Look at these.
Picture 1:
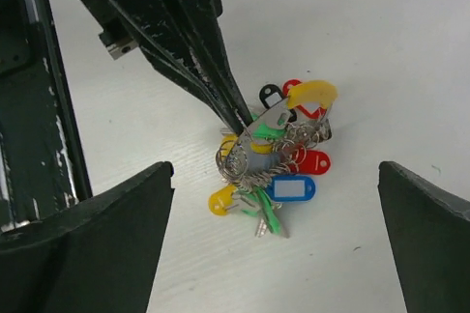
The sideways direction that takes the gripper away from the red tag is left.
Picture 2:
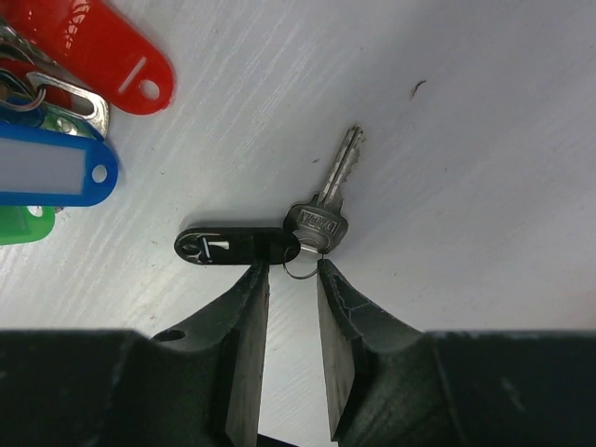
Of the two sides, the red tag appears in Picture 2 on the left.
